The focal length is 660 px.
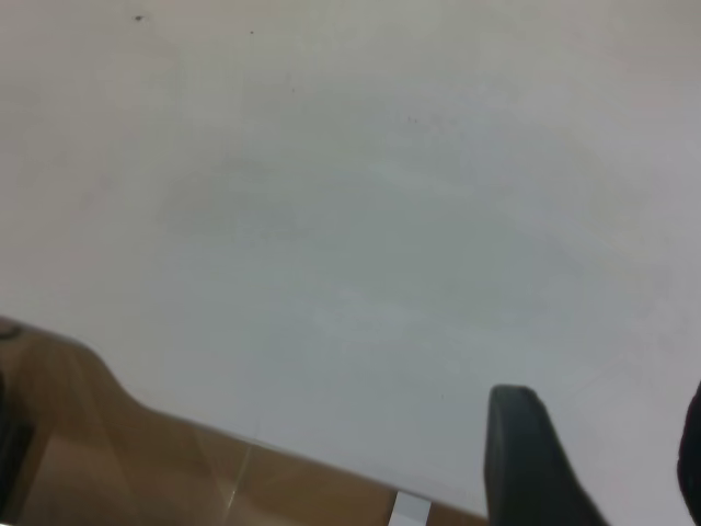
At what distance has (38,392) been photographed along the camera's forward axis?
123.3cm

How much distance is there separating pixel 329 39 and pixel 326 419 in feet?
0.93

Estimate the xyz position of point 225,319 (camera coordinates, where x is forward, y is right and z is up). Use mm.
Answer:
(423, -76, -32)

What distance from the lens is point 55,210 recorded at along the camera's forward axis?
44.5 cm

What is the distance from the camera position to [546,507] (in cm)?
8.6

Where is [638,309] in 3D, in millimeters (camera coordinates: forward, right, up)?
(440, 192, -27)

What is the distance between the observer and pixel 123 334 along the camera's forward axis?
1.368 feet

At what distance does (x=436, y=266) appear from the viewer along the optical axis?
0.44 m

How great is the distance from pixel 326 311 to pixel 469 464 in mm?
127

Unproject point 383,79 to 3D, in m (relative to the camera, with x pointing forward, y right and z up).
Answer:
(0.498, 0.029, 0.141)

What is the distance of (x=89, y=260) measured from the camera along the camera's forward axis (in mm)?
434

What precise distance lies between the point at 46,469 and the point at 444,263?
3.331 ft

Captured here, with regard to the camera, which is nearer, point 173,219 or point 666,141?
point 173,219

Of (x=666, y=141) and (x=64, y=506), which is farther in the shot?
(x=64, y=506)

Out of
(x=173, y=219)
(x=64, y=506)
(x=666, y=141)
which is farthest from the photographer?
(x=64, y=506)

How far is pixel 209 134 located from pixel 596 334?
29.5 centimetres

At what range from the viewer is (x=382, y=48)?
0.51 m

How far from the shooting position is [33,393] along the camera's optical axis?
1232mm

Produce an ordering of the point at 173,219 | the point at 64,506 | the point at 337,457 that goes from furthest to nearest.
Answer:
the point at 64,506 → the point at 173,219 → the point at 337,457

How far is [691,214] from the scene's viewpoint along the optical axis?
0.47 meters

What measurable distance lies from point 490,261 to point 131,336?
0.24m

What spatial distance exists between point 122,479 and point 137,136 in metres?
0.89

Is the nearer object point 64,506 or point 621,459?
point 621,459
